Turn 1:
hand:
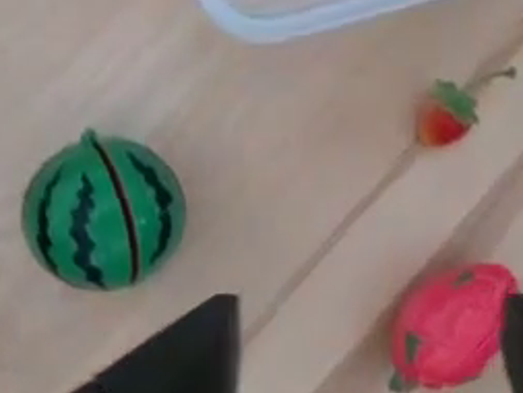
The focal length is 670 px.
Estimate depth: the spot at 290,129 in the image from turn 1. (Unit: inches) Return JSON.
{"answer_in": 12.5}
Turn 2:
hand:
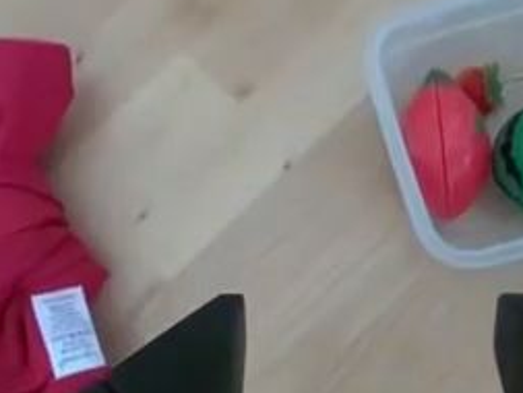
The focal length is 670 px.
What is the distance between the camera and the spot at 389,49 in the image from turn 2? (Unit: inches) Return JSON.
{"answer_in": 12.2}
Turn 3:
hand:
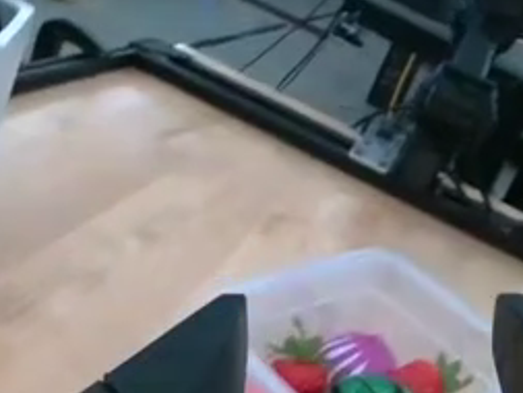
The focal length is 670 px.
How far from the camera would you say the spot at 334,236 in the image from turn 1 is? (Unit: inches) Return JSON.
{"answer_in": 12.7}
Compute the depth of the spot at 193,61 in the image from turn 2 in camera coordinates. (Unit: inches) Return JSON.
{"answer_in": 15.5}
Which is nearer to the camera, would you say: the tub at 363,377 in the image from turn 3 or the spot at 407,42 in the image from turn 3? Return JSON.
{"answer": "tub at 363,377 in the image from turn 3"}
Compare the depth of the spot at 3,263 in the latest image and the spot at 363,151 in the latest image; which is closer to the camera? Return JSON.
{"answer": "spot at 3,263 in the latest image"}
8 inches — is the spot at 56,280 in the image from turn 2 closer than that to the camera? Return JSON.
{"answer": false}
